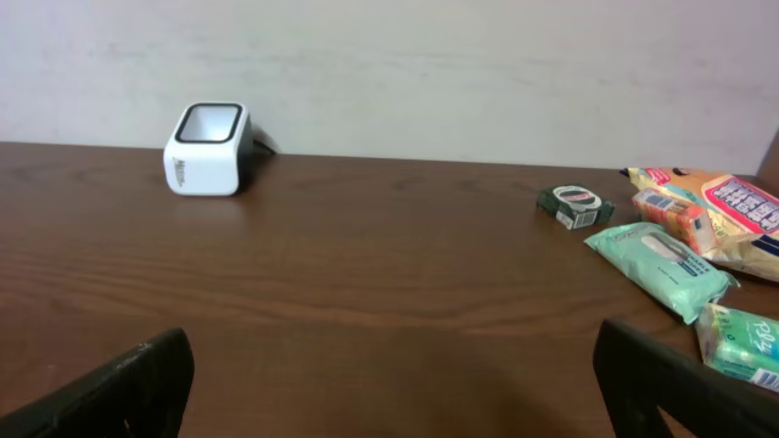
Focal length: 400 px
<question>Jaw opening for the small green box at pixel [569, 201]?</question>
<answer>76 mm</answer>
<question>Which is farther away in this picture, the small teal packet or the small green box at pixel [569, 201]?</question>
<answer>The small green box</answer>
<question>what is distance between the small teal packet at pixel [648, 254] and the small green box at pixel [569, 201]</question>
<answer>111 mm</answer>
